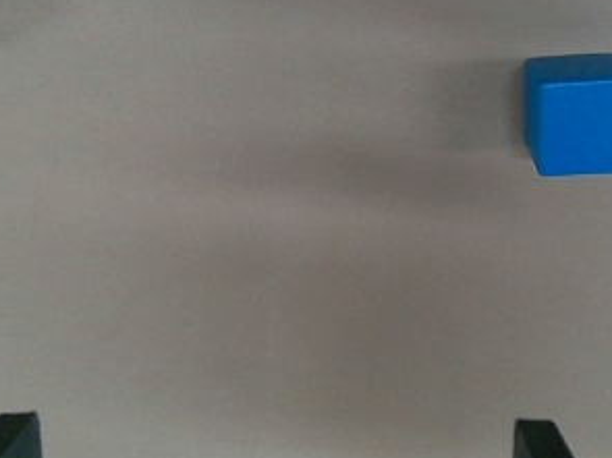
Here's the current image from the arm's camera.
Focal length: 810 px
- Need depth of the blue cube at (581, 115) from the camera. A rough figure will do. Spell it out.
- thirty-eight centimetres
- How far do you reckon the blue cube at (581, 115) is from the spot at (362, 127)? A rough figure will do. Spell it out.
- twelve centimetres
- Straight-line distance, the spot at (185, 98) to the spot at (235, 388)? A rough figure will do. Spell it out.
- nineteen centimetres
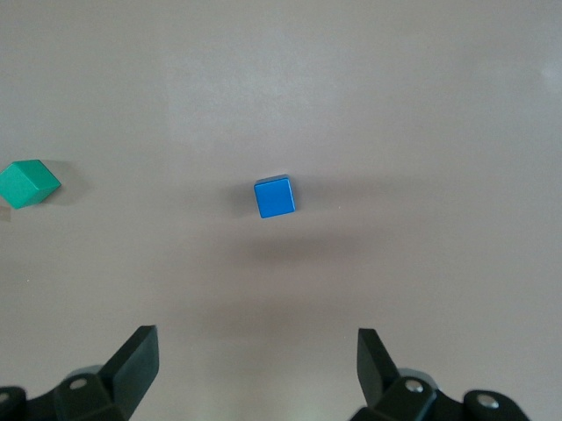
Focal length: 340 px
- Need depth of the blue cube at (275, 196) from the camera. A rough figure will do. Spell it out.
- forty-seven centimetres
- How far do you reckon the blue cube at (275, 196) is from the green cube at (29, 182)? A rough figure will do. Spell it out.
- thirty-four centimetres
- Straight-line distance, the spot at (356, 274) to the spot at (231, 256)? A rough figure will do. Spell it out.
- twenty-one centimetres
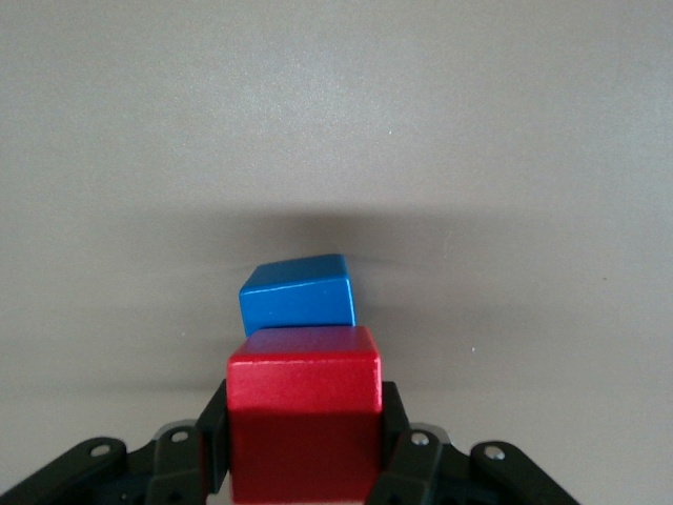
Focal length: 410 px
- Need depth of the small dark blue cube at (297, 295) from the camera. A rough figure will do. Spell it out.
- eighteen centimetres
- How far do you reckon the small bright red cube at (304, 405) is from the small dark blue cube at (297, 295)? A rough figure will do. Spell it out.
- six centimetres
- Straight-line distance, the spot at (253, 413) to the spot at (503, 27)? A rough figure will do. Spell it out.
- twenty-one centimetres
